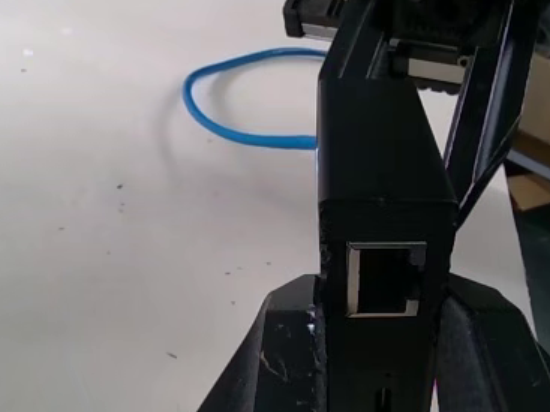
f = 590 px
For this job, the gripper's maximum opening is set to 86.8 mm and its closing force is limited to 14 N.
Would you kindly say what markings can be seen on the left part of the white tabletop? Small dark specks
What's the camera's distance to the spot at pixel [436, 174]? Around 88 mm.
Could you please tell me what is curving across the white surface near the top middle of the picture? A blue cable
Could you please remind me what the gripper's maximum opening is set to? The gripper's maximum opening is set to 86.8 mm.
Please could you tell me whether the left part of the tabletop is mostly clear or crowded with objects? Mostly clear
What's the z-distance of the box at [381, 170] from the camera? Around 89 mm.
